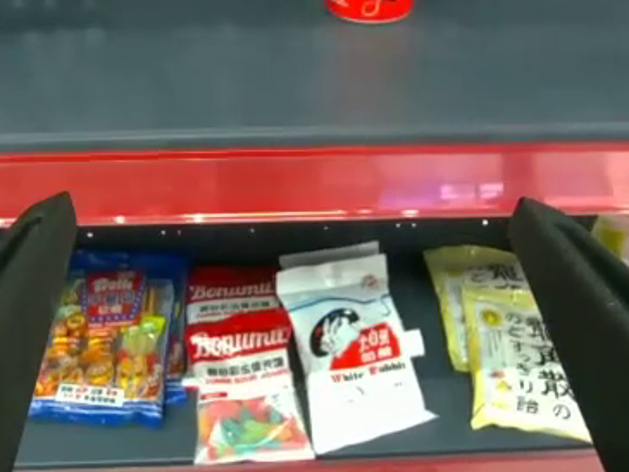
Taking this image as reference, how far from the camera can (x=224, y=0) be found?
17.44 inches

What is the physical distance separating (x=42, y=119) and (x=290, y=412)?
1.400 feet

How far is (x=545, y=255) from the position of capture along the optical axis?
12.3 centimetres

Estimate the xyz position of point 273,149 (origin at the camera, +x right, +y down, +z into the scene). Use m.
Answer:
(-0.023, -0.047, 0.306)

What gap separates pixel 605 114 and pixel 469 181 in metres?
0.090

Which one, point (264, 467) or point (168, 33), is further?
point (264, 467)

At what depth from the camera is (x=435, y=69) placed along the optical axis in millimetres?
371

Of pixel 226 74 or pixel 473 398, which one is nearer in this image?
pixel 226 74

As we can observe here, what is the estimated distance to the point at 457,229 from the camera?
80.8 centimetres

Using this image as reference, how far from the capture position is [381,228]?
30.93 inches

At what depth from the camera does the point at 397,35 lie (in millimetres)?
406

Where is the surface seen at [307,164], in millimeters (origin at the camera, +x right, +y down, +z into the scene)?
(-4, -38, 307)

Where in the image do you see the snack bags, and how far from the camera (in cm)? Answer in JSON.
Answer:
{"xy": [342, 352], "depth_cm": 65.4}

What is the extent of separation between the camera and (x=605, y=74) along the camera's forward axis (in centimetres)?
37.5

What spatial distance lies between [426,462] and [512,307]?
0.231 meters

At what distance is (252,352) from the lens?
2.098 ft

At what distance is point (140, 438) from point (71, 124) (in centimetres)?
41.2

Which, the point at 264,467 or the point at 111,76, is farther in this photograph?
the point at 264,467
